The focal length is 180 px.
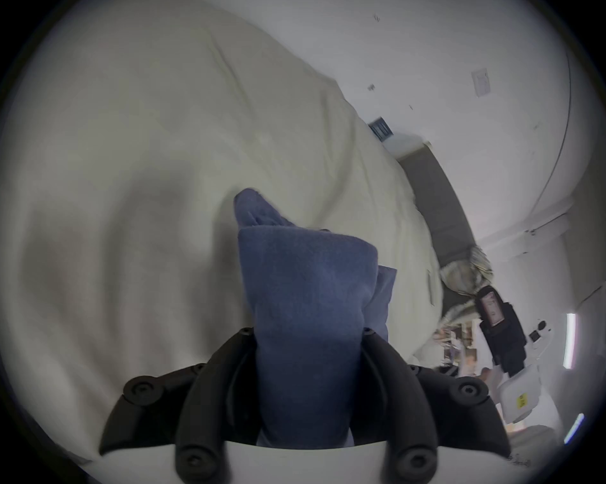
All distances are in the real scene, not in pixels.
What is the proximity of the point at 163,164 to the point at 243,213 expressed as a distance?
7.3 centimetres

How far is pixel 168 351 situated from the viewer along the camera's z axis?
7.4 centimetres

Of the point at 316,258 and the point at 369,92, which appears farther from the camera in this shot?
the point at 369,92

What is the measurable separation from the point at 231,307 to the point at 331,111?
0.515m

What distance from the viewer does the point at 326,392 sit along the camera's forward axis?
0.065 meters

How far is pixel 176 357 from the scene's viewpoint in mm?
76

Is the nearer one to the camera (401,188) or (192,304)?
(192,304)

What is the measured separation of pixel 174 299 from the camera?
0.087m

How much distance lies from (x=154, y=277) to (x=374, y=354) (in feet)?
0.407

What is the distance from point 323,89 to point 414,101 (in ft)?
2.647

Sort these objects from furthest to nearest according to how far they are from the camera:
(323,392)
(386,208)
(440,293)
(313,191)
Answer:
(440,293)
(386,208)
(313,191)
(323,392)

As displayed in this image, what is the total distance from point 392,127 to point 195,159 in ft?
4.416

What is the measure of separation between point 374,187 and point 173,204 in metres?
0.446

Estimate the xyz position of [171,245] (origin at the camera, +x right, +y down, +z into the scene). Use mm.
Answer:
(-82, 2, 94)

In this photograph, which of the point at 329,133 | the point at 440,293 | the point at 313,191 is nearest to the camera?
the point at 313,191

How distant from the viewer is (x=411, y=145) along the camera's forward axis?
1.111 metres

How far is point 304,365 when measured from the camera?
0.071m

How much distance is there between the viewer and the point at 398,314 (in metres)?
0.334

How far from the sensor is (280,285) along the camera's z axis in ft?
0.278

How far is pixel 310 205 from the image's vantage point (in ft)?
0.679

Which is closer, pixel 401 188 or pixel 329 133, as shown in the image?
pixel 329 133

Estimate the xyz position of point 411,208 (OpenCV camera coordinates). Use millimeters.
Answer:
(525, -166, 776)

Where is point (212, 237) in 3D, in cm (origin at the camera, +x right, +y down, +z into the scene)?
(-6.3, -0.3, 11.6)
